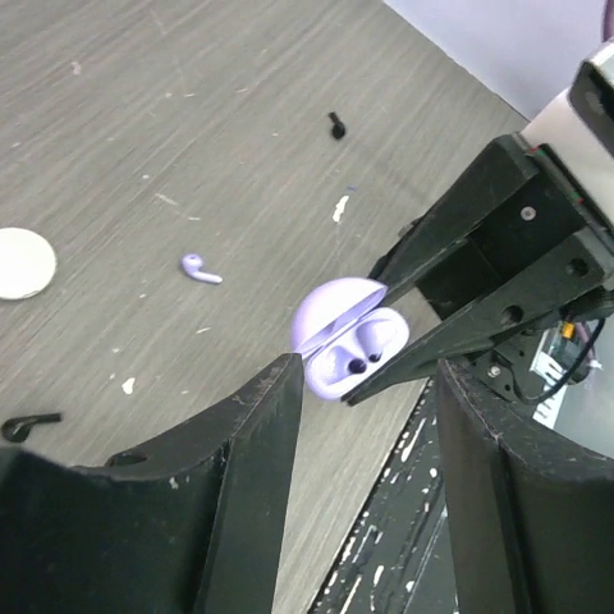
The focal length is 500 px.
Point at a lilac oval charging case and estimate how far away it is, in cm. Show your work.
Location: (346, 335)
Opposite edges: (314, 291), (373, 373)
Size in pixels = √((373 - 314)² + (373 - 291)²) = 101 px
True size ≈ 4.1 cm
Distance from the camera = focal length · true size / size in pixels = 500 · 4.1 / 101 = 20.3 cm
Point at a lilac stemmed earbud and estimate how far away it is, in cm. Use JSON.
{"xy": [192, 262], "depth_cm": 38.5}
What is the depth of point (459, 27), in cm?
62.5
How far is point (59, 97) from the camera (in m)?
0.399
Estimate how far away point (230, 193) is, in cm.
42.9
